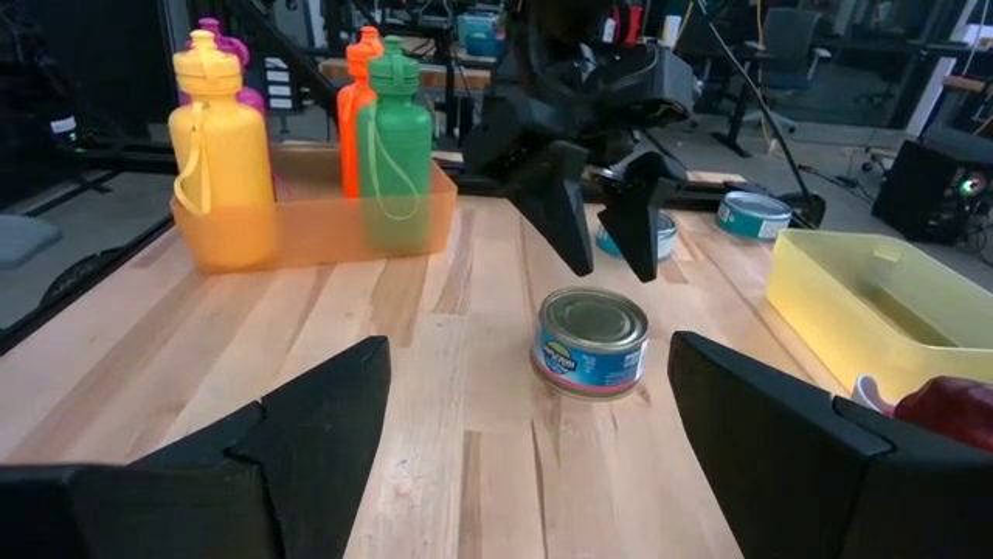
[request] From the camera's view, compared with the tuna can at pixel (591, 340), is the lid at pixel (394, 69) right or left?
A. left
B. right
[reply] A. left
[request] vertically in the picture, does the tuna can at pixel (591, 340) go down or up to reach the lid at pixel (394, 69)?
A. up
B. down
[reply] A. up
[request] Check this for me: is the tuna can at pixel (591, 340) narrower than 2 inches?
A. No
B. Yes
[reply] A. No
